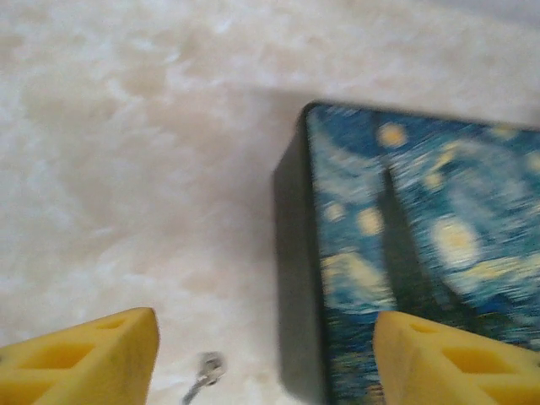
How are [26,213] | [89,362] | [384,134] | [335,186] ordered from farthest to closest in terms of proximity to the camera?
[26,213], [384,134], [335,186], [89,362]

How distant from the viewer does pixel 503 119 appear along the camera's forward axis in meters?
0.37

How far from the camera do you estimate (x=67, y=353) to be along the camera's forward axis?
72mm

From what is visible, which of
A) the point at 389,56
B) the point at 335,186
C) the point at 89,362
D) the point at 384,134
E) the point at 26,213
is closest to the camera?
the point at 89,362

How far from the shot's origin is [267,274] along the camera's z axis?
0.810 feet

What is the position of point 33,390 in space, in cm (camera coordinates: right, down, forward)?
(-4.2, 3.3, 5.9)

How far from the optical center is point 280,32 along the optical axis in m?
0.34

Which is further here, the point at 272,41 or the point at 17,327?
the point at 272,41

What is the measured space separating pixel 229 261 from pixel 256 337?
0.184 ft

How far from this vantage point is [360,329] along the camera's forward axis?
0.16 m

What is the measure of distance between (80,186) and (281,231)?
151 mm

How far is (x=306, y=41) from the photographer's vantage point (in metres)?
0.34

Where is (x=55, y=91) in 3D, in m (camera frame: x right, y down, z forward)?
(-0.168, -0.092, 0.264)

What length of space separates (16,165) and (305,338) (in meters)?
0.23

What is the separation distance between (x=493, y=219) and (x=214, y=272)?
18.4cm

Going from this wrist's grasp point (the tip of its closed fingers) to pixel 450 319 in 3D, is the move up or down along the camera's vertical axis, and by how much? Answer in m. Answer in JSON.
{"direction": "down", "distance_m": 0.025}

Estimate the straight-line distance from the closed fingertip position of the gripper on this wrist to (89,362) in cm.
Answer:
4.6

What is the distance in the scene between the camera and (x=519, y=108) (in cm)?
37.9

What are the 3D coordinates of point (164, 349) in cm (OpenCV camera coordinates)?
(-6.5, 9.4, 21.4)

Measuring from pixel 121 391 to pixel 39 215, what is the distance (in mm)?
202

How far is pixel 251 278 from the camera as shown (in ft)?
0.80

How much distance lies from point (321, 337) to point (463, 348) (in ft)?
0.30

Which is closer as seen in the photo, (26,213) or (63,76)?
(26,213)

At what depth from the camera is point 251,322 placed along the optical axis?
232mm

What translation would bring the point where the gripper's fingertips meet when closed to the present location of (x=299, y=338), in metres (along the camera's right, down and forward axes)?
(0.019, 0.041, 0.094)

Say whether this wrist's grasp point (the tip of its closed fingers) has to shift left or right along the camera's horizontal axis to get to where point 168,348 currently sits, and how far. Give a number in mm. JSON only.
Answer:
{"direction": "left", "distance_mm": 63}

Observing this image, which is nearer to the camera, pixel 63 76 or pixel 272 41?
pixel 63 76
